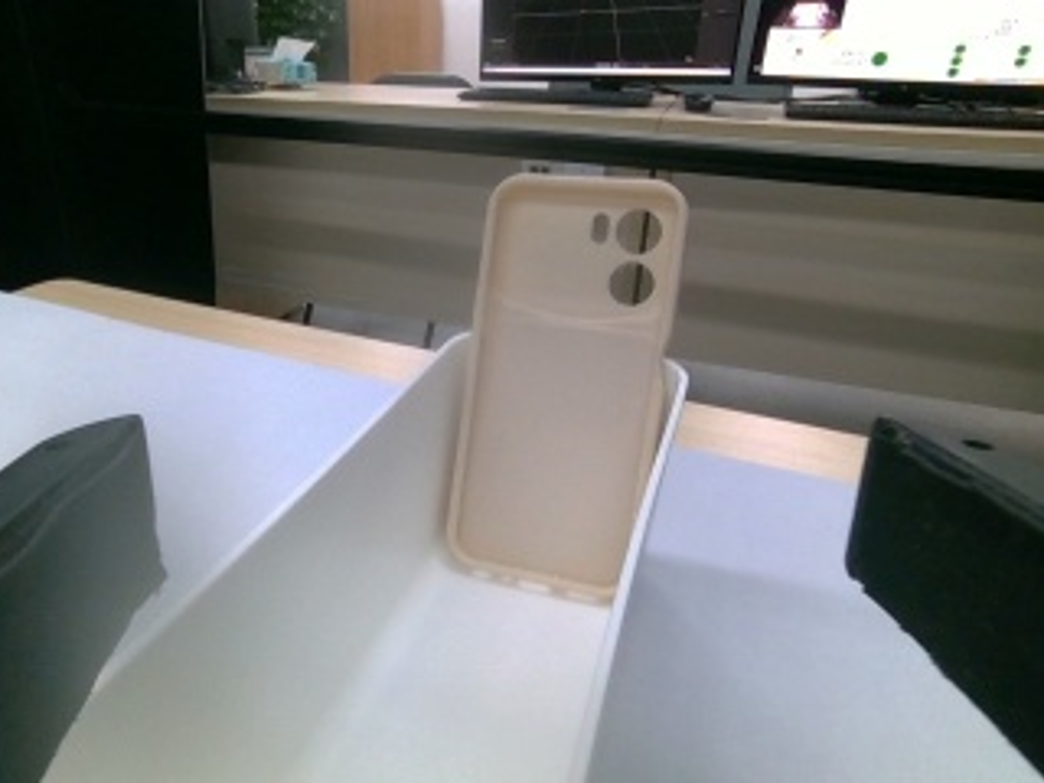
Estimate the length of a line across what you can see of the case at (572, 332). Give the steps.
Physical span: about 17.1 cm
Edge pixels: (539, 585), (593, 177)
Span in the image = sqrt((593 - 539)^2 + (585 - 177)^2) = 412 px
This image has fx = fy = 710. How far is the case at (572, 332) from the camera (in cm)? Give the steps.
Depth = focal length * physical span / span in the image = 710 * 17.1 / 412 = 29.5 cm
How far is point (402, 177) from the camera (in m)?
1.572
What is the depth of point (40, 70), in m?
1.390
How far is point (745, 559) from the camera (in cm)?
32.8
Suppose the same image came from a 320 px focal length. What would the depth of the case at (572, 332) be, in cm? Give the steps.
Depth = focal length * physical span / span in the image = 320 * 17.1 / 412 = 13.3 cm
